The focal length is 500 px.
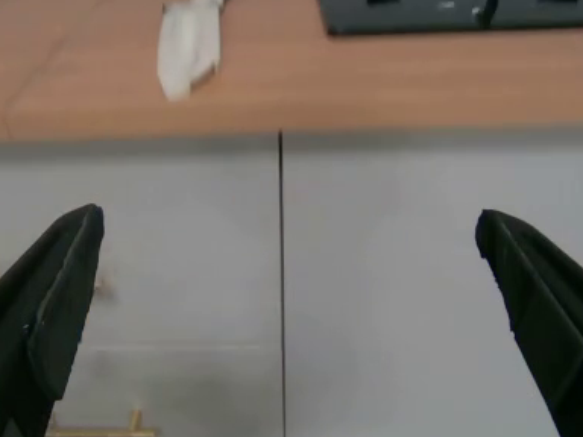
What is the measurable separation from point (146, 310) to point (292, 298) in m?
0.13

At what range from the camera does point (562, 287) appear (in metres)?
0.10

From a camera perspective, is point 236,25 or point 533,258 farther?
point 236,25

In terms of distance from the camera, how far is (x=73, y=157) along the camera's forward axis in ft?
1.04

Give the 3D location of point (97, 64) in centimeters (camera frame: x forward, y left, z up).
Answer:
(31.9, 12.7, 10.1)

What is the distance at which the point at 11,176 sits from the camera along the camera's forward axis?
0.32m

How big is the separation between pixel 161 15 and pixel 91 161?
0.455 ft

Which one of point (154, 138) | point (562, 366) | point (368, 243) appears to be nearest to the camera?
point (562, 366)

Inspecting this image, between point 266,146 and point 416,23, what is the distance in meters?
0.14

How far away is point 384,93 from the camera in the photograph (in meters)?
0.30

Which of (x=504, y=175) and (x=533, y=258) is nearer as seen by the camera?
(x=533, y=258)

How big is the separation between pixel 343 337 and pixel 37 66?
0.35m

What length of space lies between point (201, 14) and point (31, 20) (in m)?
0.14

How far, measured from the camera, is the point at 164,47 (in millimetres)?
315

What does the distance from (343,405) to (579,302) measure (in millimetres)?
525

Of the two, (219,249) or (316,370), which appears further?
(316,370)

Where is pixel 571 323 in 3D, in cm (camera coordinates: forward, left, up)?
(9.2, -5.0, -1.9)

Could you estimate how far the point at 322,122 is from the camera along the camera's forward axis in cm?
30.0

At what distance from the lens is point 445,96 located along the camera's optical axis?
0.995 feet

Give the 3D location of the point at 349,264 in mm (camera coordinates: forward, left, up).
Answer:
(413, -47, -38)

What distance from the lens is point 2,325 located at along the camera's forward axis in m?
0.08

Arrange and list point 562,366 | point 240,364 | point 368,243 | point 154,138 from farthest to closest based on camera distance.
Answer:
point 240,364
point 368,243
point 154,138
point 562,366

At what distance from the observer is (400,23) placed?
0.36 m
